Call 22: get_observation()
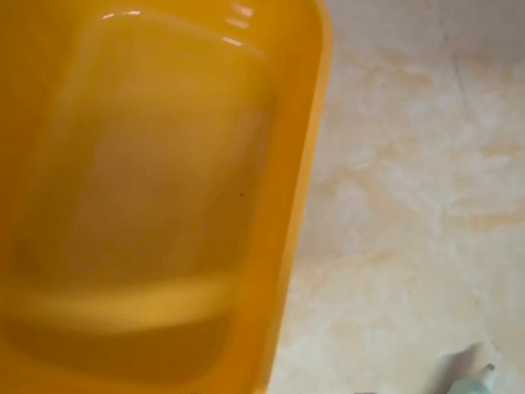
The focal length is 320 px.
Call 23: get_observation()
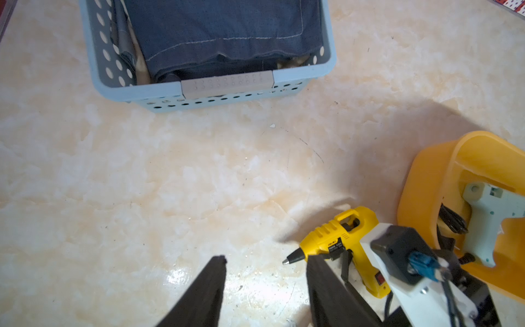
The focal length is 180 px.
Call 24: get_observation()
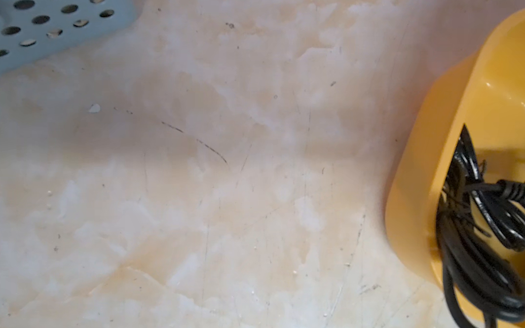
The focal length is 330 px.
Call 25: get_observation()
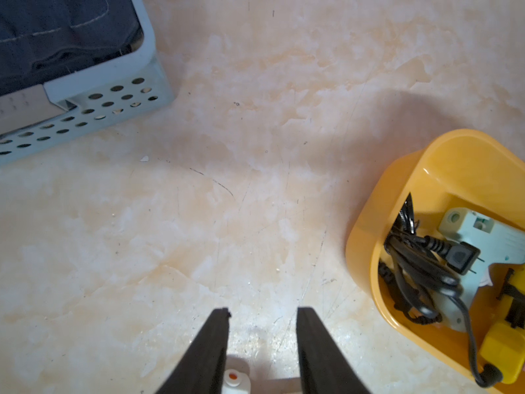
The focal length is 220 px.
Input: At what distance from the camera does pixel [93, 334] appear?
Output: Approximately 196 millimeters
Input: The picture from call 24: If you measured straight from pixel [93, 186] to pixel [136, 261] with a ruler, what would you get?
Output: Approximately 51 millimeters
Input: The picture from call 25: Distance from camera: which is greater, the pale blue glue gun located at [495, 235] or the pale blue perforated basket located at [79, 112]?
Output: The pale blue glue gun
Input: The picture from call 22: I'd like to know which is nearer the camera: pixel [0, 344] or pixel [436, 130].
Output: Pixel [0, 344]
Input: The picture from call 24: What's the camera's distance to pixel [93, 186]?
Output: Approximately 199 millimeters
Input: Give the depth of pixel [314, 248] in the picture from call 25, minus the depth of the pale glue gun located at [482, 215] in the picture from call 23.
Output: -45 millimeters
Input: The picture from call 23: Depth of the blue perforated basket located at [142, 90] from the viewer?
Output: Approximately 148 millimeters
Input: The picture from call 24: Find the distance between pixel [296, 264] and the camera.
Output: Approximately 215 millimeters
